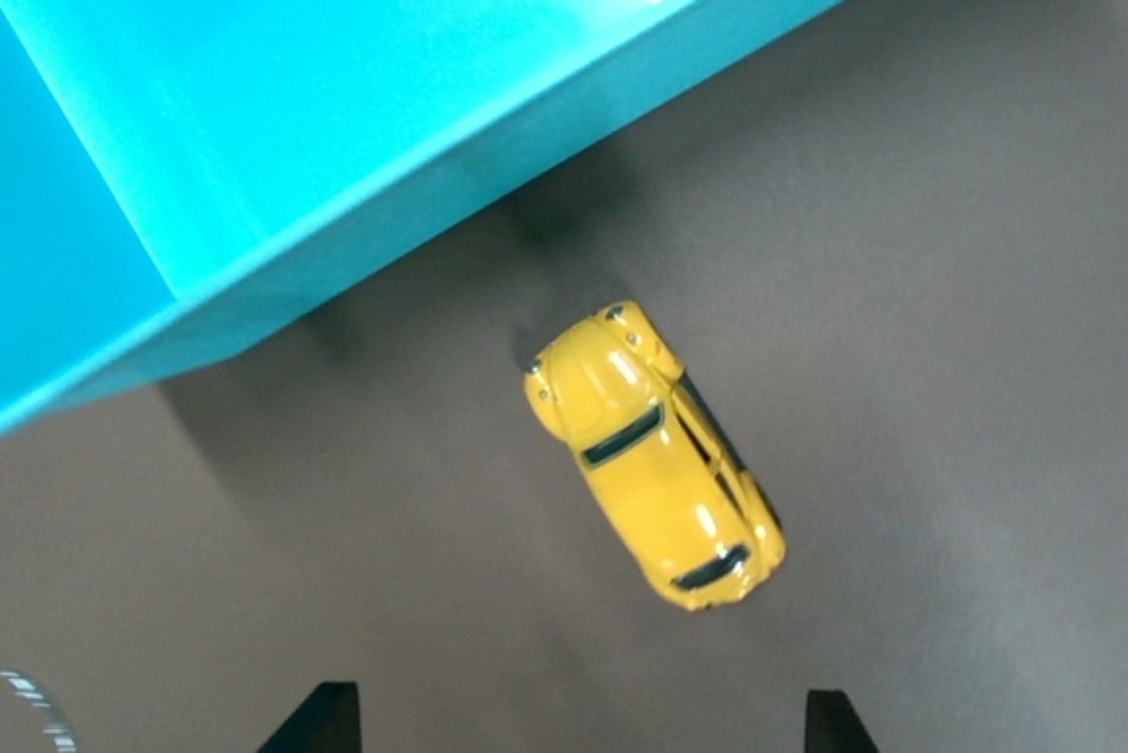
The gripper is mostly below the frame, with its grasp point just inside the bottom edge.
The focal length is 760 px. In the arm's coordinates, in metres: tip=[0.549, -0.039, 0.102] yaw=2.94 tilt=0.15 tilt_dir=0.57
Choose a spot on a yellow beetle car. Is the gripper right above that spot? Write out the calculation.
Yellow beetle car: at (610, 392)
Going straight down, the gripper lands at: (635, 559)
Error right in the image ≈ -0.003 m
Error up in the image ≈ 0.065 m
Image right, in the arm's axes = (cos(yaw), sin(yaw)) = (cos(2.94), sin(2.94)) = (-0.980, 0.200)
Image up, in the arm's axes = (-sin(yaw), cos(yaw)) = (-0.200, -0.980)
Move = error right × image right + error up × image up = -0.003 × (-0.980, 0.200) + 0.065 × (-0.200, -0.980) = (-0.010, -0.064) m
Goal = tip + move = (0.549, -0.039) + (-0.010, -0.064) = (0.539, -0.103) m
Distance to move = √((-0.010)² + (-0.064)²) = 0.065 m
Lined up (within 0.02 m)? 0.065 ≥ 0.02, so no
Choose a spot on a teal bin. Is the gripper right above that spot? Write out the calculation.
Teal bin: at (231, 141)
Going straight down, the gripper lands at: (635, 559)
Error right in the image ≈ -0.136 m
Error up in the image ≈ 0.149 m
Image right, in the arm's axes = (cos(yaw), sin(yaw)) = (cos(2.94), sin(2.94)) = (-0.980, 0.200)
Image up, in the arm's axes = (-sin(yaw), cos(yaw)) = (-0.200, -0.980)
Move = error right × image right + error up × image up = -0.136 × (-0.980, 0.200) + 0.149 × (-0.200, -0.980) = (0.103, -0.173) m
Goal = tip + move = (0.549, -0.039) + (0.103, -0.173) = (0.652, -0.212) m
Distance to move = √(0.103² + (-0.173)²) = 0.201 m
Lined up (within 0.02 m)? 0.201 ≥ 0.02, so no
